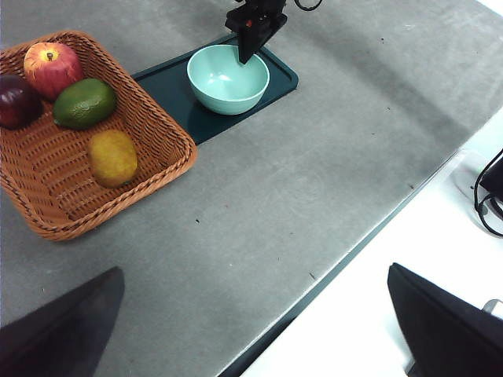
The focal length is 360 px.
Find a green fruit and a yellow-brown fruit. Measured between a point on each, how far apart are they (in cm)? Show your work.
Green fruit: at (83, 103), depth ~ 45.2 cm
Yellow-brown fruit: at (112, 157), depth ~ 41.8 cm
Offset across the image ~ 8.7 cm
Depth offset = 45.2 - 41.8 = 3.4 cm
Total distance = sqrt(offset across the image**2 + depth offset**2) = sqrt(8.7**2 + 3.4**2) = 9.3 cm
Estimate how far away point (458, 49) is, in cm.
75.4
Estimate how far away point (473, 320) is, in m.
0.083
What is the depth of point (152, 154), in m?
0.480
